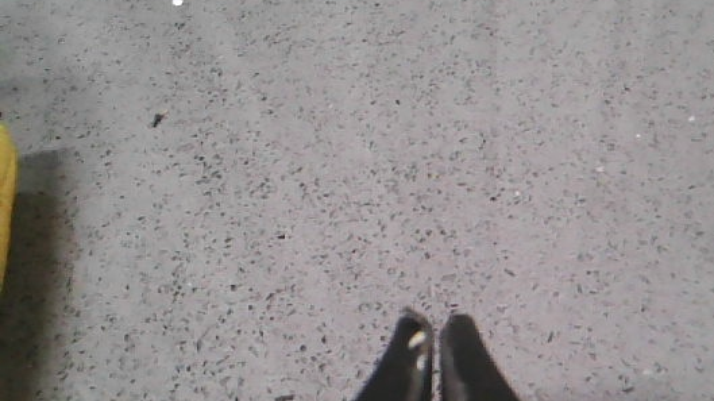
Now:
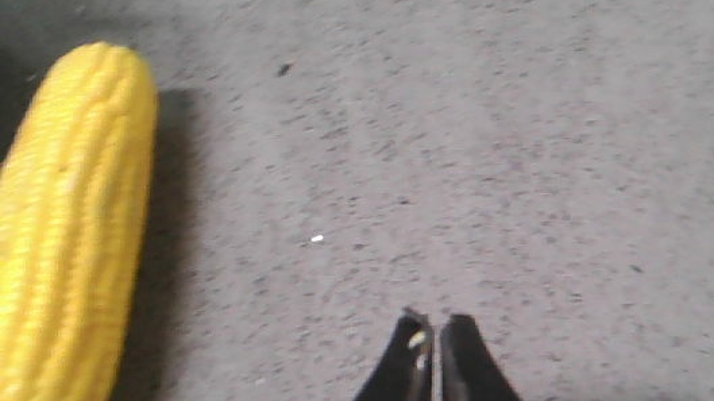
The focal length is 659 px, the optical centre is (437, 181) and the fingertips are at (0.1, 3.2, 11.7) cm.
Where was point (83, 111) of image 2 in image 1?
out of view
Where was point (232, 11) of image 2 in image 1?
[105, 68]
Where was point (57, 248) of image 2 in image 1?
out of view
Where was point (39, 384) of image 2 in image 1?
out of view
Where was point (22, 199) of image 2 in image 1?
out of view
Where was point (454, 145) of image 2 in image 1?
[330, 175]
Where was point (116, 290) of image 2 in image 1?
out of view
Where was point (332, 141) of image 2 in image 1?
[206, 185]
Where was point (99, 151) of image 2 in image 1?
out of view
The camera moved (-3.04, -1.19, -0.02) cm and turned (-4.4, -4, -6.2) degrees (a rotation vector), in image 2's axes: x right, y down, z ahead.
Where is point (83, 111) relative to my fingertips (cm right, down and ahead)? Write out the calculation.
In image 1: out of view, so can't triangulate
Estimated depth ≈ 23.6 cm
Right of the camera ≈ -12.5 cm
Down from the camera ≈ -2.5 cm
From the fingertips = (right, down, depth) - fingertips = (-12.5, -2.5, 23.6) - (0.1, 3.2, 11.7) = (-12.6, -5.7, 11.9) cm
Would closing now pinch that exact spot? no
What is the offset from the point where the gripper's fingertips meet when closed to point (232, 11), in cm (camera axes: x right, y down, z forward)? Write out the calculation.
In image 1: (105, 68)
Lens distortion: small
With the camera's turn undone = (105, 68) rotated by (4.4, 4, 6.2) degrees = (172, -13)
Parallax in x = 172 - 232 = -60 px
Pixels from centre = 172 - 437 = -265 px
Depth = (focal length × move right - pixels from centre × move ahead) / parallax = (659 × (-3.04) - (-265) × (-0.02)) / (-60) = (-2003.36 - 5.3) / (-60) = -2008.66 / (-60) = 33.5 cm
Right of the camera = (x - centre x) × depth / focal length = (232 - 437) × 33.5 / 659 = -10.4 cm
Down from the camera = (y - centre y) × depth / focal length = (11 - 181) × 33.5 / 659 = -8.6 cm
From the fingertips = (right, down, depth) - fingertips = (-10.4, -8.6, 33.5) - (0.1, 3.2, 11.7) = (-10.5, -11.8, 21.8) cm
Would closing now pinch that exact spot? no
